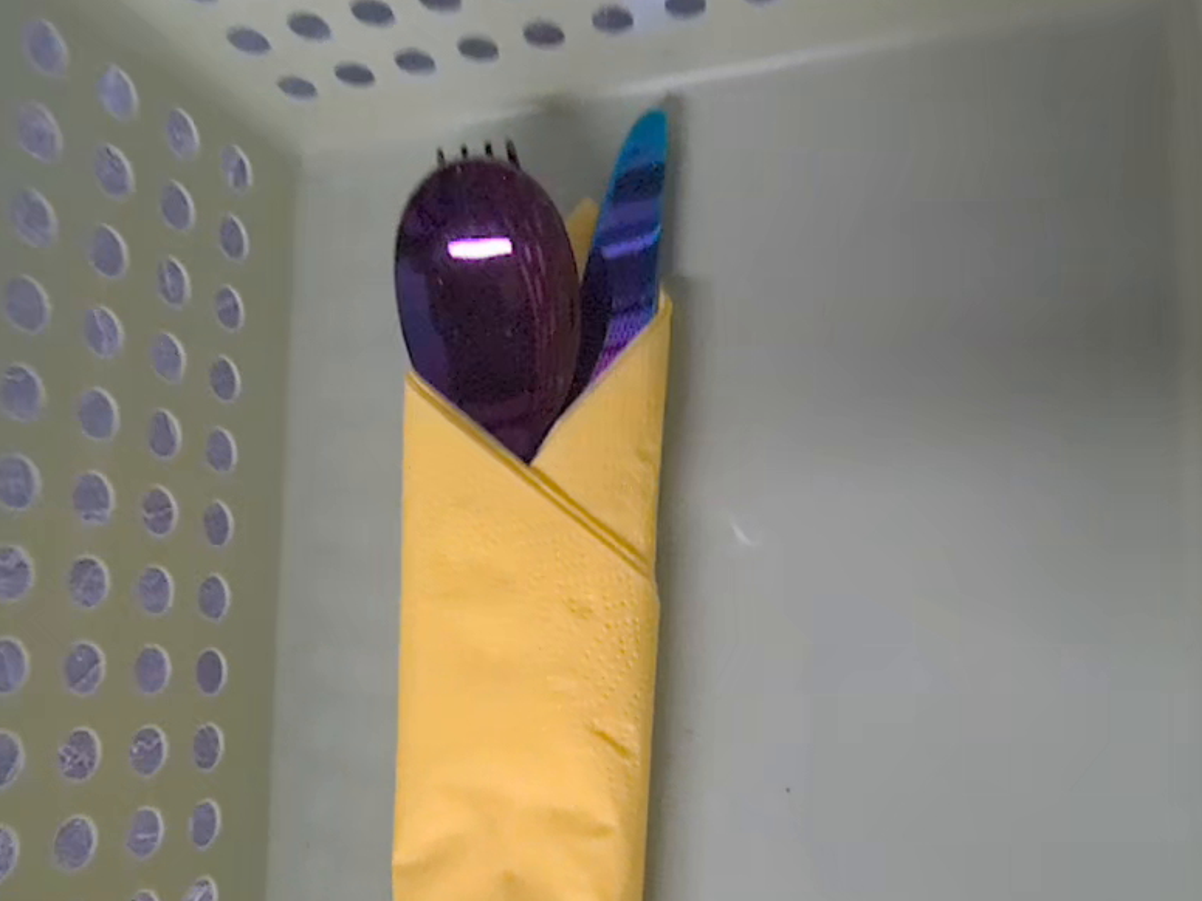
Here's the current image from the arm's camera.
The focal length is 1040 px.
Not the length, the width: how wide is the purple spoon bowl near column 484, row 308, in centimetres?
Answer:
3.7 cm
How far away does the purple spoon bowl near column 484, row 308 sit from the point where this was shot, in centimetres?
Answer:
20.5 cm
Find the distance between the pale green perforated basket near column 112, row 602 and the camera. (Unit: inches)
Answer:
7.9 in
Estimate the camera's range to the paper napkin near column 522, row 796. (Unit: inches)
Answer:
7.9 in
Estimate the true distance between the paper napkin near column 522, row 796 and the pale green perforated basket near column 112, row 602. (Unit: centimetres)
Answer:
8.6 cm
